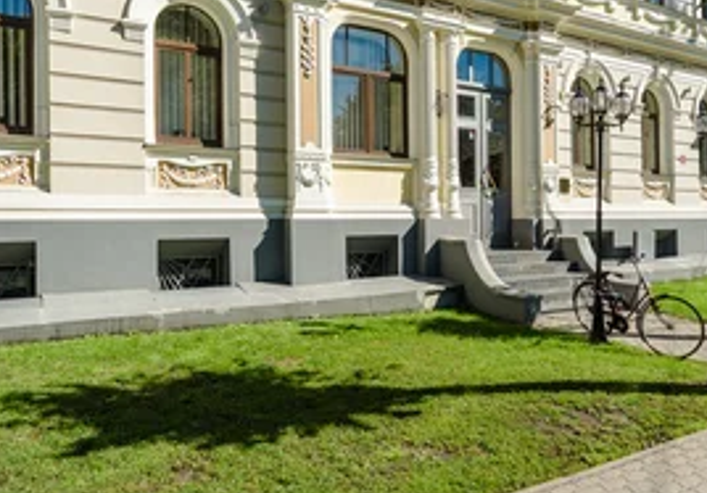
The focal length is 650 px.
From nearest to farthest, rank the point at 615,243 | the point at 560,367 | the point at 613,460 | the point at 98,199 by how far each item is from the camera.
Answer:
the point at 613,460 < the point at 560,367 < the point at 98,199 < the point at 615,243

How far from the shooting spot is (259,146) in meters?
10.8

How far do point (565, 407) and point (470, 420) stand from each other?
3.51ft

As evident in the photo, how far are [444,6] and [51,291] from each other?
8.72m

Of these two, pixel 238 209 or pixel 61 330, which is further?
pixel 238 209

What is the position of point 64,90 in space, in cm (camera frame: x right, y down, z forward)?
(-415, -227, 904)

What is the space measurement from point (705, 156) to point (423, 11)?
10.8m

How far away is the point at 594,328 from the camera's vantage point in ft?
30.0

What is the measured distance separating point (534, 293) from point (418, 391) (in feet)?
15.1

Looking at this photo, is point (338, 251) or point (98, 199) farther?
point (338, 251)

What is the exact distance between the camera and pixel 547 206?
46.6 ft

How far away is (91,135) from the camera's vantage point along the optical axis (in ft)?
30.6

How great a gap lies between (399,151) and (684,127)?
31.3ft

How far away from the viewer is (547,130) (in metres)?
14.2

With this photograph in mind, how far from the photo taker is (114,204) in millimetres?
9499

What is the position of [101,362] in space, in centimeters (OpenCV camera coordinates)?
(-273, 120, 718)

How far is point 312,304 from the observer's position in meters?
9.87

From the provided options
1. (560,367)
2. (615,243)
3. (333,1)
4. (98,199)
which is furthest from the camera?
(615,243)

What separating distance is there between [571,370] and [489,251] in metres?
5.79

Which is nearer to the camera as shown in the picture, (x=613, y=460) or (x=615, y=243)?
(x=613, y=460)

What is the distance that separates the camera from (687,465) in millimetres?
5303

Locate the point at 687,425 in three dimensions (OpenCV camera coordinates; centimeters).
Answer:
(293, 153, 607)

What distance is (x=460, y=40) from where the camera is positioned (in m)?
12.8
